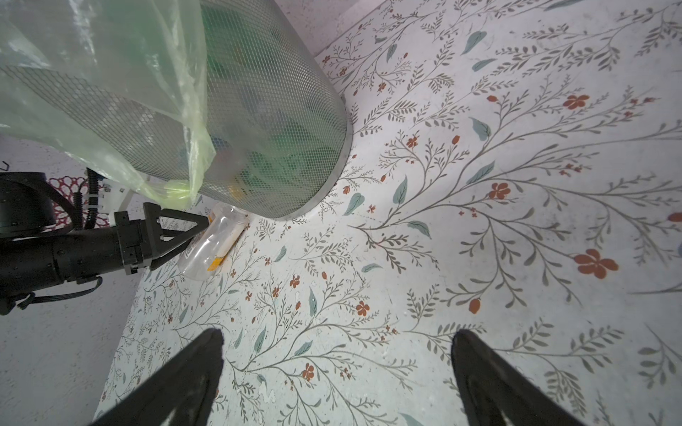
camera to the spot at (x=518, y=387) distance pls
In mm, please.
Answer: 64 mm
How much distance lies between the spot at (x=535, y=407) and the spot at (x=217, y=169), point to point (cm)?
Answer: 26.2 cm
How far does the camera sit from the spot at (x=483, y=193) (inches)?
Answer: 8.4 in
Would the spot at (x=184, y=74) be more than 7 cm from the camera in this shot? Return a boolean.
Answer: true
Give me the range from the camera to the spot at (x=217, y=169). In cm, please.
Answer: 24.0 cm
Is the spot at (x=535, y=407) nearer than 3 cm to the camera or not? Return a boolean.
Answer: false
